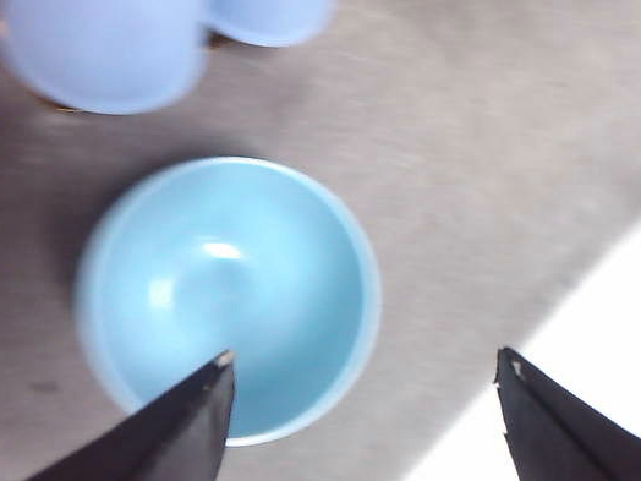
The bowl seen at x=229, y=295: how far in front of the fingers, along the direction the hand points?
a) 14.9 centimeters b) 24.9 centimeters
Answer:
a)
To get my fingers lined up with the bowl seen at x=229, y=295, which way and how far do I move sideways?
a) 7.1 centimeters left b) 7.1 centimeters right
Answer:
a)
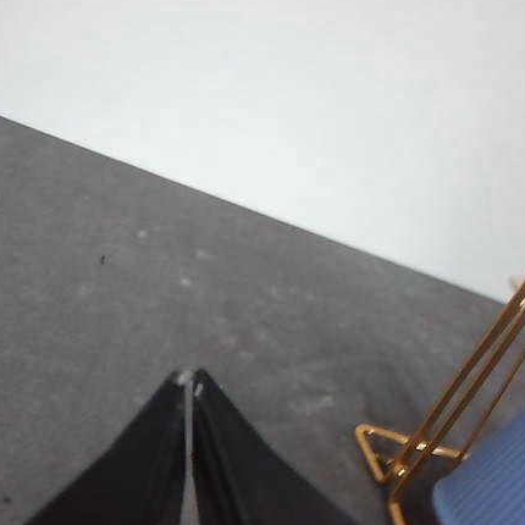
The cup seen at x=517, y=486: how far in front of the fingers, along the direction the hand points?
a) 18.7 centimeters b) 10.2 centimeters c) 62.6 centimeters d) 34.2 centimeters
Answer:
b)
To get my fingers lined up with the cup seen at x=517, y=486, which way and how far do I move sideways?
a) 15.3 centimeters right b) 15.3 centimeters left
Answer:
a)
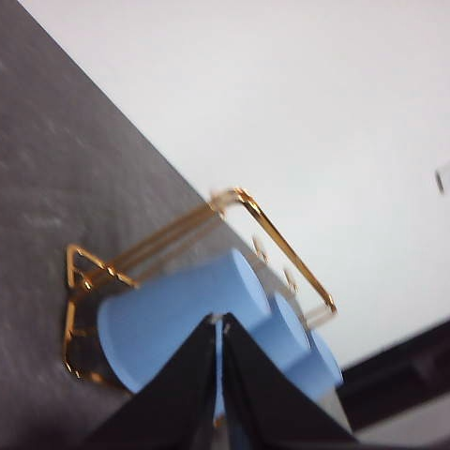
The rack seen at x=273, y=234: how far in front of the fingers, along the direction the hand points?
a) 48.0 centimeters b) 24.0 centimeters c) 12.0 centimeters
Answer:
b)
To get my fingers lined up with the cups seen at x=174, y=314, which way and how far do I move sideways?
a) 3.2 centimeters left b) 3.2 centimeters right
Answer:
a)
